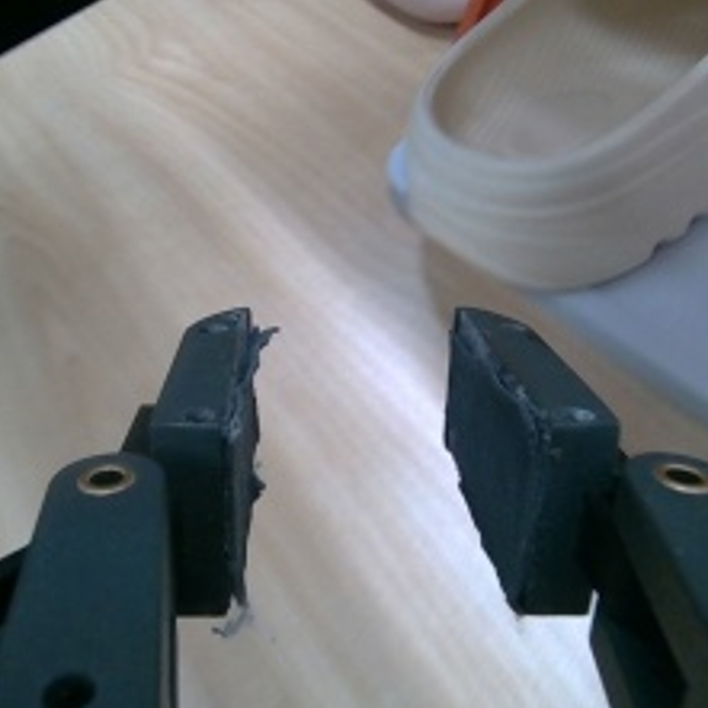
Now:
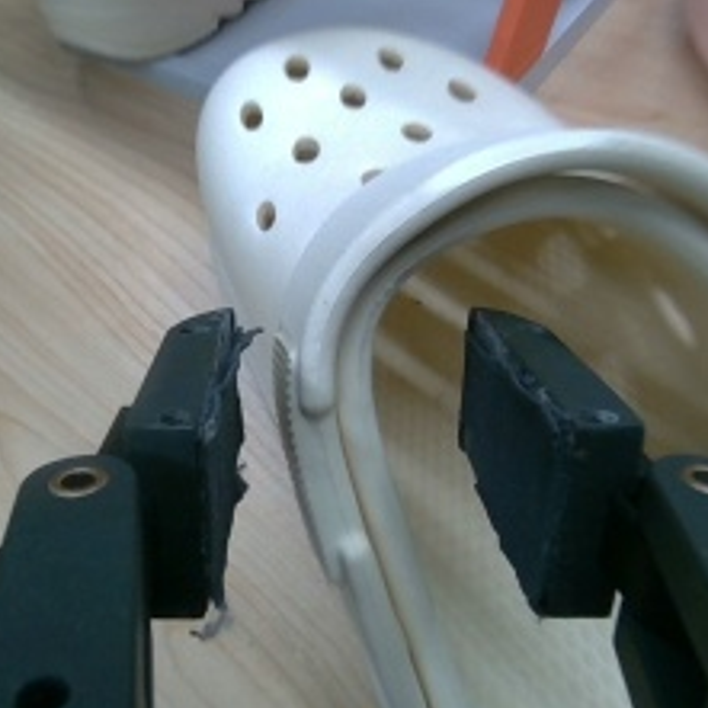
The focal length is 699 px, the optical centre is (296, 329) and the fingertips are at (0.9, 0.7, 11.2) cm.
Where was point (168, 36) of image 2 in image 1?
[588, 271]
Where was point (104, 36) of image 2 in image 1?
[501, 258]
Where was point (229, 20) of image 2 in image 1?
[668, 244]
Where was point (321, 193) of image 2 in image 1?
out of view
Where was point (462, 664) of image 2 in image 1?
out of view
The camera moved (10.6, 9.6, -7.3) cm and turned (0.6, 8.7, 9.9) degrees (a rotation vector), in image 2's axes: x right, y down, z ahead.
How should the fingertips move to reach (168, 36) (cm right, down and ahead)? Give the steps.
Same point in image 1: (588, 271)
Lens distortion: small
With the camera's turn undone = (588, 271) rotated by (-0.6, -8.7, -9.9) degrees = (457, 243)
Disparity in x = 457 - 168 = 289 px
Pixels from centre = 457 - 296 = 161 px
Depth = (focal length * move right - pixels from centre * move ahead) / disparity = (699 * 10.6 - 161 * (-7.3)) / 289 = (7409.4 - (-1175.3)) / 289 = 8584.7 / 289 = 29.7 cm
Right of the camera = (x - centre x) * depth / focal length = (168 - 296) * 29.7 / 699 = -5.4 cm
Down from the camera = (y - centre y) * depth / focal length = (36 - 329) * 29.7 / 699 = -12.4 cm
From the fingertips = (right, down, depth) - fingertips = (-5.4, -12.4, 29.7) - (0.9, 0.7, 11.2) = (-6.3, -13.1, 18.5) cm
If I closed now, would that point be between the fingertips? no
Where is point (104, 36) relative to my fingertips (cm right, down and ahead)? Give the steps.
Same point in image 1: (501, 258)
Lens distortion: small
With the camera's turn undone = (501, 258) rotated by (-0.6, -8.7, -9.9) degrees = (376, 243)
Disparity in x = 376 - 104 = 272 px
Pixels from centre = 376 - 296 = 80 px
Depth = (focal length * move right - pixels from centre * move ahead) / disparity = (699 * 10.6 - 80 * (-7.3)) / 272 = (7409.4 - (-584)) / 272 = 7993.4 / 272 = 29.4 cm
Right of the camera = (x - centre x) * depth / focal length = (104 - 296) * 29.4 / 699 = -8.1 cm
Down from the camera = (y - centre y) * depth / focal length = (36 - 329) * 29.4 / 699 = -12.3 cm
From the fingertips = (right, down, depth) - fingertips = (-8.1, -12.3, 29.4) - (0.9, 0.7, 11.2) = (-9.0, -13.0, 18.2) cm
If I closed now, would that point be between the fingertips? no
